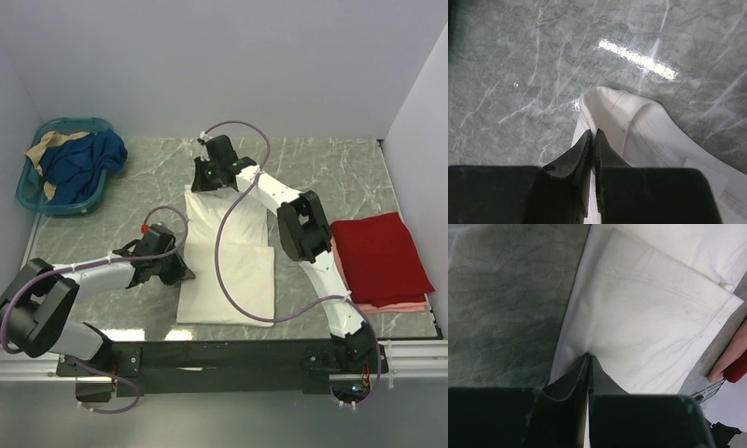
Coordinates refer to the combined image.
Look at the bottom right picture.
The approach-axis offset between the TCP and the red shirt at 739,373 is 12 centimeters.
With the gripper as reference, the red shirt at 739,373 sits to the right.
